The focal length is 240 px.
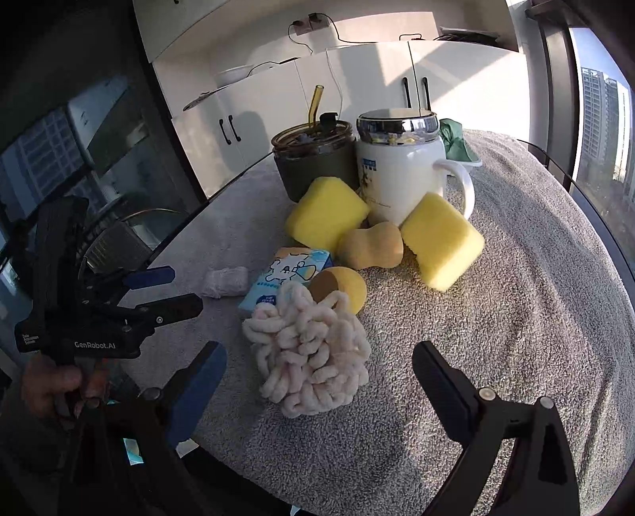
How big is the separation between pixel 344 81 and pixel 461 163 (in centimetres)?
58.4

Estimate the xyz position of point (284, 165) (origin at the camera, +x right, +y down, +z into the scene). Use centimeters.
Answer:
(-3.3, -10.8, 21.9)

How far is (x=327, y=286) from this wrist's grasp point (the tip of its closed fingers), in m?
0.039

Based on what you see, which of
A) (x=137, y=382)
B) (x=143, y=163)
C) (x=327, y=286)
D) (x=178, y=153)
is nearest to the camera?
(x=327, y=286)

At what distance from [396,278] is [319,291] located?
0.254 ft

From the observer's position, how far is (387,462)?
104 millimetres

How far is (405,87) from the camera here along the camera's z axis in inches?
21.38

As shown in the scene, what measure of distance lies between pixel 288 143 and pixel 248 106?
0.799m

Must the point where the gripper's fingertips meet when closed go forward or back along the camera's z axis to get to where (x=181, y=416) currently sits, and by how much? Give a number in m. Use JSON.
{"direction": "back", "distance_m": 0.066}

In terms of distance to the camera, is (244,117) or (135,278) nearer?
(135,278)

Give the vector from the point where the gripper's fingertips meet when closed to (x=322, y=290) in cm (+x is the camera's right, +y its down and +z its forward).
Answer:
(0.2, -2.7, 2.8)

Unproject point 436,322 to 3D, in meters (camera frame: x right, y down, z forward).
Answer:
(0.086, 0.034, 0.160)

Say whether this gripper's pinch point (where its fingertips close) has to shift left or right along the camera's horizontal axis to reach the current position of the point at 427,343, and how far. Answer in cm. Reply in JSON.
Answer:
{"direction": "right", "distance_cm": 4.8}

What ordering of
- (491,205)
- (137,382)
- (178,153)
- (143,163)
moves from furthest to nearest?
1. (143,163)
2. (178,153)
3. (491,205)
4. (137,382)

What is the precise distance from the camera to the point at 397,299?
0.184 meters

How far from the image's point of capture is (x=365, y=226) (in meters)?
0.241

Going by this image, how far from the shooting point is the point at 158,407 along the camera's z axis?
0.060 meters

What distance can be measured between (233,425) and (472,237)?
21.4cm

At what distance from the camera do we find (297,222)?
0.202m

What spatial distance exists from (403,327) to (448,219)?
87 mm

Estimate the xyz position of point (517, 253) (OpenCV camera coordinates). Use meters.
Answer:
(0.195, -0.022, 0.179)

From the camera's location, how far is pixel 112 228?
749mm

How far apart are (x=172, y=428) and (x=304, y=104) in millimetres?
920

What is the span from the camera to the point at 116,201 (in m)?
1.482

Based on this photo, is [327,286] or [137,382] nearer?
[327,286]

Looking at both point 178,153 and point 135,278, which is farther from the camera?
point 178,153

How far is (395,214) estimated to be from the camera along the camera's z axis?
0.208 metres
